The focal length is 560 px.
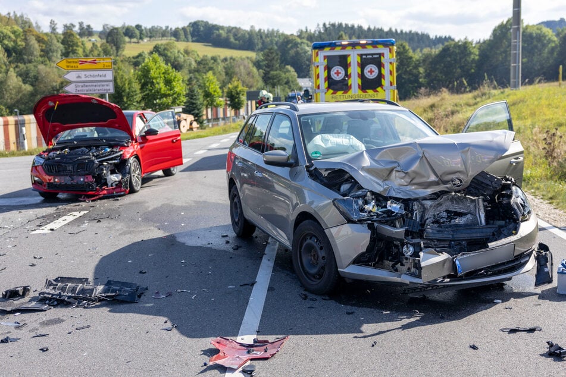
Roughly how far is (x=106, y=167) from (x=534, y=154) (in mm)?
9353

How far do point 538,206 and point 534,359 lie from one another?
598 cm

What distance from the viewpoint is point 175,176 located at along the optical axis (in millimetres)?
14672

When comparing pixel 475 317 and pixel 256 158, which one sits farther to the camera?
pixel 256 158

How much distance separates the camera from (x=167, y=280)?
589 centimetres

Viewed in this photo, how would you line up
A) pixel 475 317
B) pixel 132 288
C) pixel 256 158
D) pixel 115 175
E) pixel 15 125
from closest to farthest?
pixel 475 317, pixel 132 288, pixel 256 158, pixel 115 175, pixel 15 125

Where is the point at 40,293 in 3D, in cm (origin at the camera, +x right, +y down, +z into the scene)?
(-235, 102, 544)

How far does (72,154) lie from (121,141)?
43.7 inches

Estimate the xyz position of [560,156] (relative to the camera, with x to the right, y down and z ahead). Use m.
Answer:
(5.76, -0.66, 11.66)

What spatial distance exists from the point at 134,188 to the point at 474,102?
19.1 meters

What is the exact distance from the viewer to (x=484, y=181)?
200 inches

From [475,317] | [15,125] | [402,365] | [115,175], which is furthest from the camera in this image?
[15,125]

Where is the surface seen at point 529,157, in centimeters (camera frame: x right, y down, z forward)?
(552, -68, 1255)

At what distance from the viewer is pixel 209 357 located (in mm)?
3973

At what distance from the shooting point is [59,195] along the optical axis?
12422 mm

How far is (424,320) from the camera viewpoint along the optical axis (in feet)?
14.9

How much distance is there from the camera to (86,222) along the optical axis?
9273mm

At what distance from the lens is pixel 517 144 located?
5.83 m

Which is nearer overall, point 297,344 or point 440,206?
point 297,344

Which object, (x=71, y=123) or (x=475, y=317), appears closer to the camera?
(x=475, y=317)

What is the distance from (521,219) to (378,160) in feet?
4.49

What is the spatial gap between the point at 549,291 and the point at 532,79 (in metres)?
77.8

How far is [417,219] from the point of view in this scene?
4746mm
